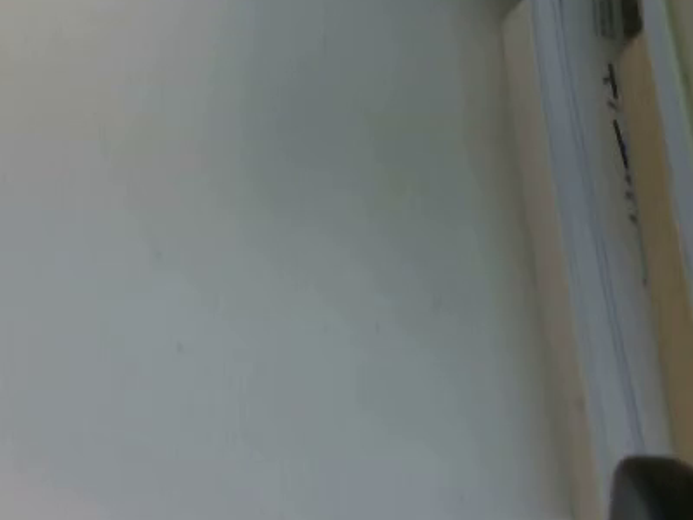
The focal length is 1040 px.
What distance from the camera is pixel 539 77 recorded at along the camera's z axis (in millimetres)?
367

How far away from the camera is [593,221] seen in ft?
1.13

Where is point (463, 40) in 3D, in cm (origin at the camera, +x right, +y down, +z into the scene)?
(4.6, -8.7, 41.8)

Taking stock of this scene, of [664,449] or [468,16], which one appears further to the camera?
[468,16]

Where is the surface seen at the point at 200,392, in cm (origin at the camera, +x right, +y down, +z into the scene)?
(-4.5, 4.1, 31.7)

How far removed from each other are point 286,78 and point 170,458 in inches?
5.65

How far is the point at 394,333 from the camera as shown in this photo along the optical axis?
1.163 ft

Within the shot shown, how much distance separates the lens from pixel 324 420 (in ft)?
1.09

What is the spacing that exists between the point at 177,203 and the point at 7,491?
0.343 ft

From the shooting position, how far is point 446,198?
1.262 ft

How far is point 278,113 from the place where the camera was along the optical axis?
366 millimetres

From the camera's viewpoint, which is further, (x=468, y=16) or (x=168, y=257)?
(x=468, y=16)

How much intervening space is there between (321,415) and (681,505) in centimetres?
23.9

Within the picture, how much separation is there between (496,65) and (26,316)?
21.5cm

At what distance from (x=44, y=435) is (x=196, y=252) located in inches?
3.00

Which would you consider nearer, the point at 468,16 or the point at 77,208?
the point at 77,208

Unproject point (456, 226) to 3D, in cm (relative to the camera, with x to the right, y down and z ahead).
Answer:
(4.0, -1.2, 38.2)

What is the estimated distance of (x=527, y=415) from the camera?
0.36 meters

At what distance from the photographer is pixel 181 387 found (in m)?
0.32

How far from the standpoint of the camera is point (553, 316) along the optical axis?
370 millimetres

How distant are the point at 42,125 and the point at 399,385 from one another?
5.62 inches
